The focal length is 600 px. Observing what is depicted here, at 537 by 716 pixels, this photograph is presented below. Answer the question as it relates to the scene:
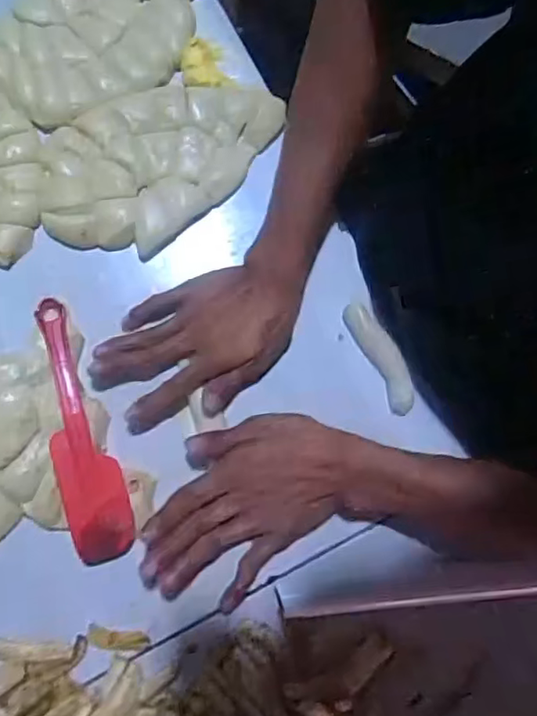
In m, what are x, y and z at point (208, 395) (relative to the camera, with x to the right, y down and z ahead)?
(-0.049, 0.027, 0.482)

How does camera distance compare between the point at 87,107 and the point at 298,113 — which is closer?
the point at 298,113

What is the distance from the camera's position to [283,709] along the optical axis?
0.476m

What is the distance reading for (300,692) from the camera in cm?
48.5

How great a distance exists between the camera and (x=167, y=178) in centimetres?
50.5

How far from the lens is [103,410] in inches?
19.29

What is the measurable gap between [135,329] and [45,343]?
0.240 ft

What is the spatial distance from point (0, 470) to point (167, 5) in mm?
435

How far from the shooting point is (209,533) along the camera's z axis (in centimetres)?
47.1

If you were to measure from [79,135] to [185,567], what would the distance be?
0.362m

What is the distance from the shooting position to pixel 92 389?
49.2cm

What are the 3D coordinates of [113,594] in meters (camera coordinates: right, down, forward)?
(-0.121, 0.176, 0.484)

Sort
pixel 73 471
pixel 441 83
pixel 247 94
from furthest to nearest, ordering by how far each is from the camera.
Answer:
1. pixel 247 94
2. pixel 73 471
3. pixel 441 83

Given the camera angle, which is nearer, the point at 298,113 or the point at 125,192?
the point at 298,113

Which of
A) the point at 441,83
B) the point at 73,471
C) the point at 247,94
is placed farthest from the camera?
the point at 247,94

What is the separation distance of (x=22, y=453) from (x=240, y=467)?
168mm

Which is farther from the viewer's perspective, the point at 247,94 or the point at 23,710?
the point at 247,94

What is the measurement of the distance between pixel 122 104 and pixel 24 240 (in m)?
0.149

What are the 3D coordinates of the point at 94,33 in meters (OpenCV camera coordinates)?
(-0.162, -0.303, 0.510)

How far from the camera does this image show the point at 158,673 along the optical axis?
18.65 inches

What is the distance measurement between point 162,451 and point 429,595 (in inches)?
8.89

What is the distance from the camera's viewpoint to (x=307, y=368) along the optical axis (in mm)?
527

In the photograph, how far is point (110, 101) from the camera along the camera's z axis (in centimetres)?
50.0
